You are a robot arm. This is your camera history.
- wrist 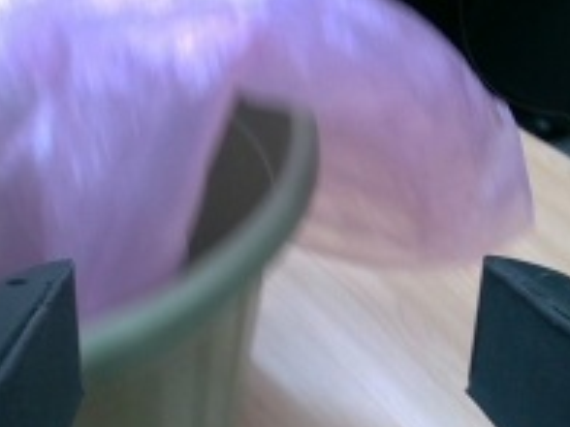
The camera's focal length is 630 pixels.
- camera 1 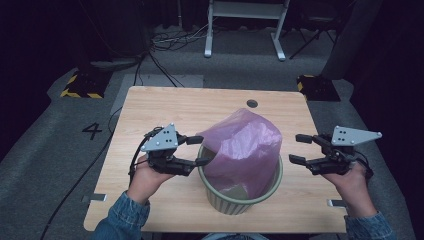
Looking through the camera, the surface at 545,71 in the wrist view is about 171.4cm away.
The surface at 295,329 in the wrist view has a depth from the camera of 39.1cm.
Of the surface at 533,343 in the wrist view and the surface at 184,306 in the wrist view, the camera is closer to the surface at 533,343 in the wrist view.
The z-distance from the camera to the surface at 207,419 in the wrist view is 21.1cm.
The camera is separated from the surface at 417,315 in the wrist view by 40.8cm.
